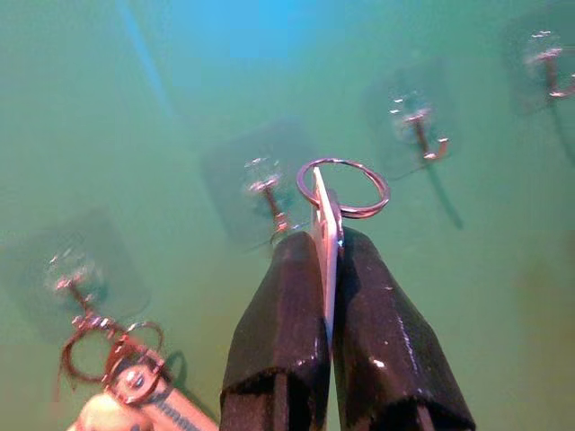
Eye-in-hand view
Question: How much further from the lens than the surface at (39, 82) is the surface at (478, 248)?
A. 13.6 centimetres
B. 8.2 centimetres
C. 4.9 centimetres
Answer: B

Question: Tell me how far into the scene the surface at (145, 105) sits, measured from the camera.
A. 16.0 centimetres
B. 33.3 centimetres
Answer: A

Question: I want to know how far the surface at (340, 38) is from the camera.
A. 17.9 centimetres
B. 11.8 centimetres
Answer: A

Question: Distance of the surface at (59, 276) from the lens?
A. 16.2 centimetres
B. 26.7 centimetres
Answer: A

Question: Depth reading at the surface at (18, 43)?
A. 28.9 centimetres
B. 14.2 centimetres
Answer: B

Question: Could you estimate how far the surface at (134, 39) is from the camera?
A. 3.4 centimetres
B. 7.2 centimetres
C. 15.4 centimetres
Answer: C

